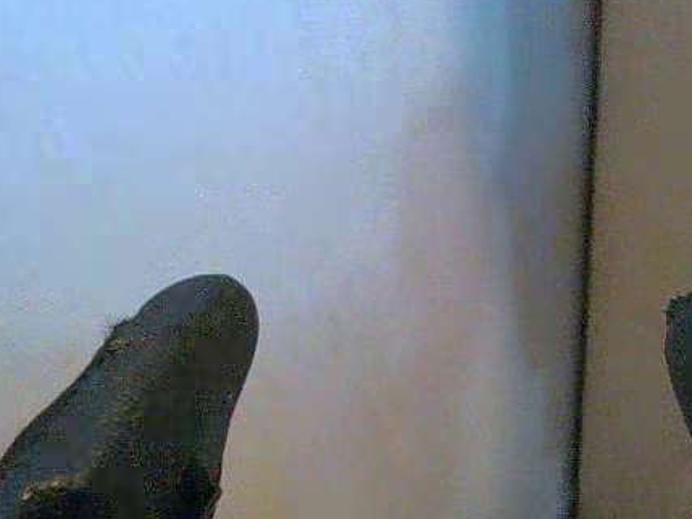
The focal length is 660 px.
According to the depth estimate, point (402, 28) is 279 mm from the camera.
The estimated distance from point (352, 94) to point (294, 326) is 111 mm.
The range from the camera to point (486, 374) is 478 mm.
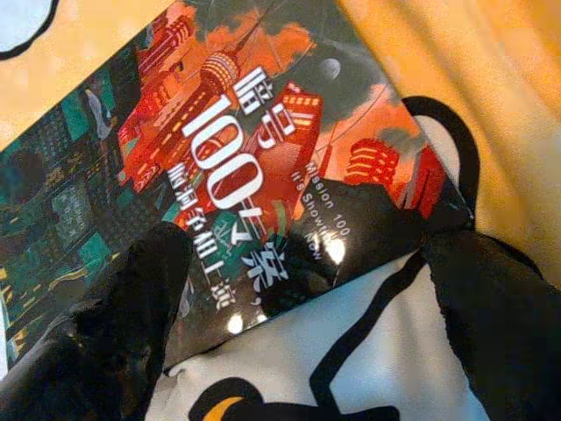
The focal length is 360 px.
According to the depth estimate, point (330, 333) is 116 mm from the camera.
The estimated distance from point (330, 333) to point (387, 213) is 43 mm.
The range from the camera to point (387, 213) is 109 mm.
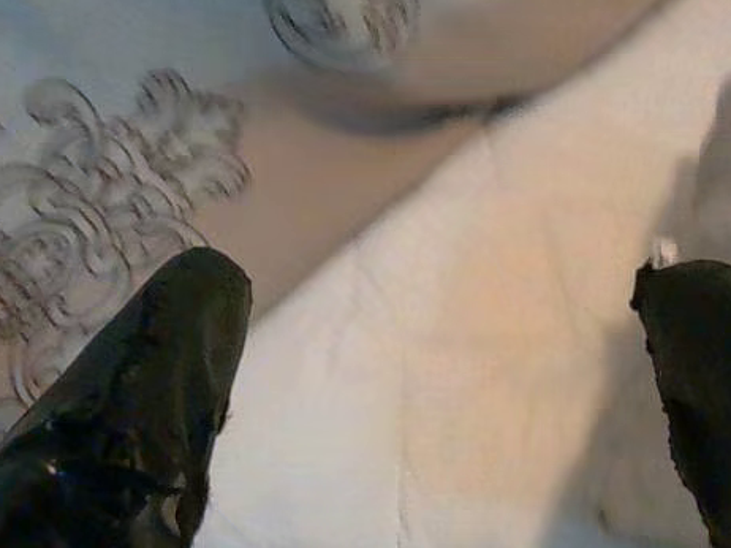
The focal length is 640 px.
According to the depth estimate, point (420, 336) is 303 mm from the camera.
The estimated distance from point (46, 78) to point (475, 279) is 207 mm.
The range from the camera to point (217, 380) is 85 mm.
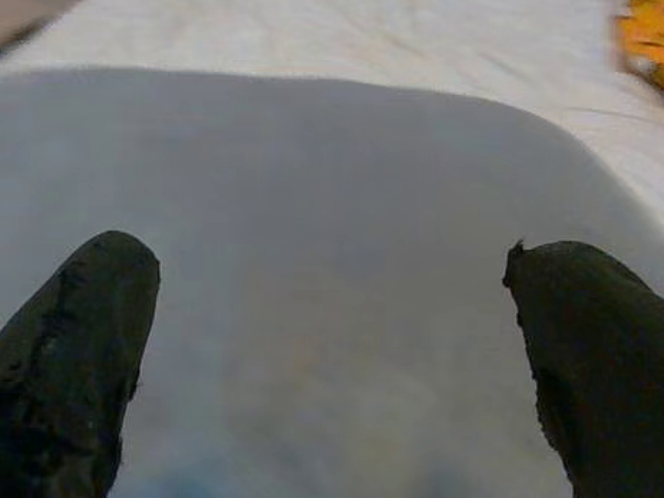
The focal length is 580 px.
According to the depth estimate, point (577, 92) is 567 mm from the camera.
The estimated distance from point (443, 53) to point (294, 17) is 183 mm.
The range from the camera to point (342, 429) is 175 mm.
